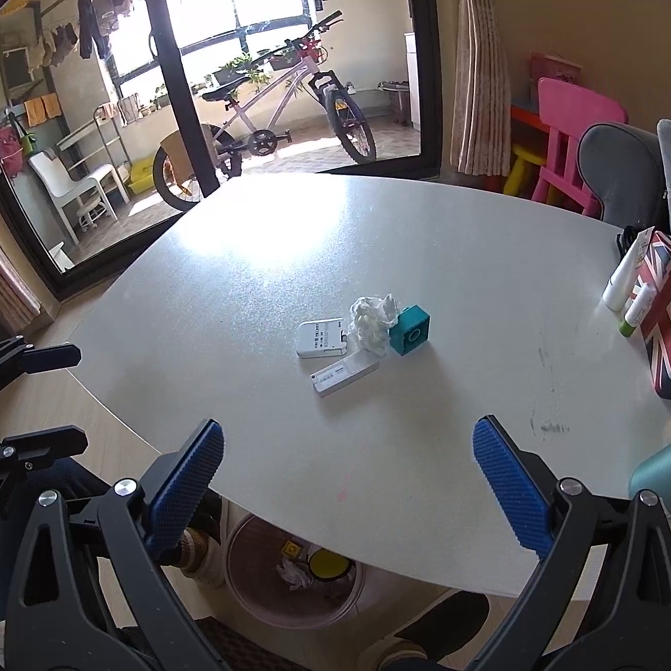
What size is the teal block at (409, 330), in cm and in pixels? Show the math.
Physical span ≈ 4.2 cm
Edge pixels: (394, 348), (425, 312)
Apparent span = √((425 − 394)² + (348 − 312)²) = 48 px
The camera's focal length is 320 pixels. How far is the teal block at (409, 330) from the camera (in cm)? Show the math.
Depth = focal length × physical span ÷ apparent span = 320 × 4.2 ÷ 48 = 28.0 cm
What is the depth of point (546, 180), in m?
0.900
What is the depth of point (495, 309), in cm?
29.8
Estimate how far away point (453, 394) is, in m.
0.248
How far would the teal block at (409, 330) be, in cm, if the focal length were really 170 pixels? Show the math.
Depth = focal length × physical span ÷ apparent span = 170 × 4.2 ÷ 48 = 14.9 cm
